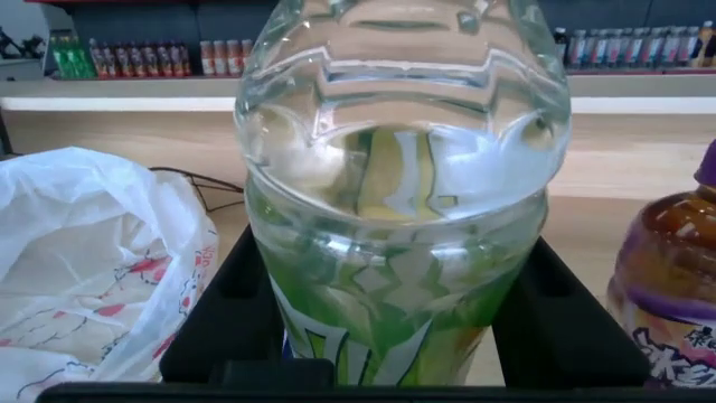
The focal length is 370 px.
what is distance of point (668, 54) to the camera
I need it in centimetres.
150.5 cm or so.
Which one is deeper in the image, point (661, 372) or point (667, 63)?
Point (667, 63), by depth.
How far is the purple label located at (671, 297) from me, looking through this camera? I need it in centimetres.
Depth: 16.7 cm.
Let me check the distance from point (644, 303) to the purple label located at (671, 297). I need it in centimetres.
That's roughly 1.6 cm.
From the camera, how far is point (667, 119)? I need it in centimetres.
47.6 cm.
